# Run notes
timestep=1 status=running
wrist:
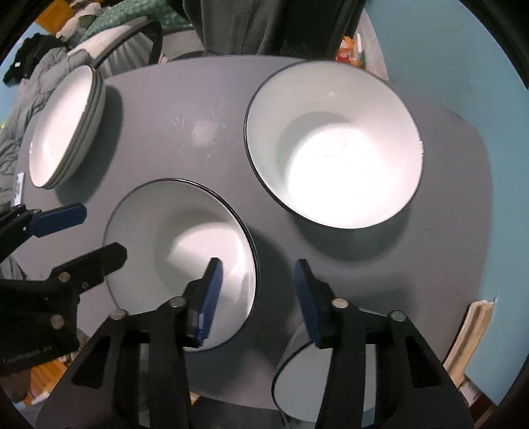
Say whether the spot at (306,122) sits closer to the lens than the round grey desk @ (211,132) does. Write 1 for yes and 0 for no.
1
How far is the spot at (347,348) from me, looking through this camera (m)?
0.052 m
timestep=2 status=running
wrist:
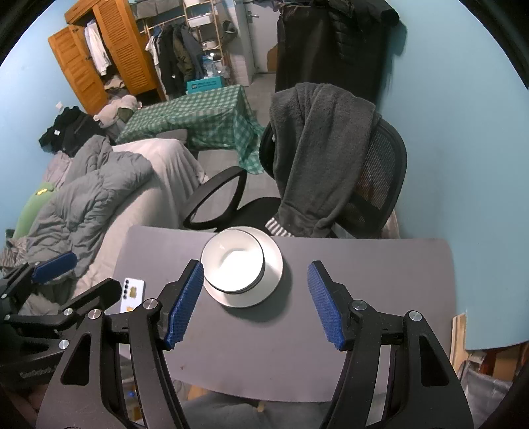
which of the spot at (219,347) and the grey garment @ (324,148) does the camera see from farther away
the grey garment @ (324,148)
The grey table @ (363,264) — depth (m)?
0.395 m
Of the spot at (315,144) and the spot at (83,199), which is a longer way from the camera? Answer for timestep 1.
the spot at (83,199)
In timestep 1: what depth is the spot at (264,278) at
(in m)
0.148 m
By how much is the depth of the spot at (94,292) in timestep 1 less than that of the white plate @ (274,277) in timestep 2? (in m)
0.198 m
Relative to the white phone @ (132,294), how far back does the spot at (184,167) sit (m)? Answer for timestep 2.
0.761 m
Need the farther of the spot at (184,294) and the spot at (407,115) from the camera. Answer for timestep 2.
the spot at (407,115)
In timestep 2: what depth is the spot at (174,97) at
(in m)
1.713 m
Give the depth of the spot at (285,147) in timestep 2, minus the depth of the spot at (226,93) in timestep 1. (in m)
0.389 m
